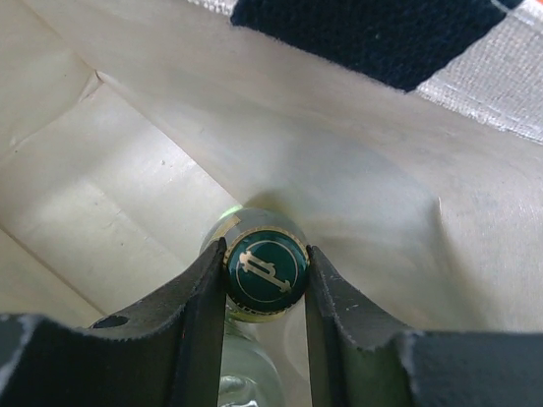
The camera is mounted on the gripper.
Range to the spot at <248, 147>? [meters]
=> 0.226 meters
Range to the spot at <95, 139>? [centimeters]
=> 27.7 centimeters
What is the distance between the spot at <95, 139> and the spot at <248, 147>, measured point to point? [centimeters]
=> 12.3 centimeters
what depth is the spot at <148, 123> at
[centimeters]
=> 28.8 centimeters
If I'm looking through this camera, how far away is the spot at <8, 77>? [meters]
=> 0.183 meters
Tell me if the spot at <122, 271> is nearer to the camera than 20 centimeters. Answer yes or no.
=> no
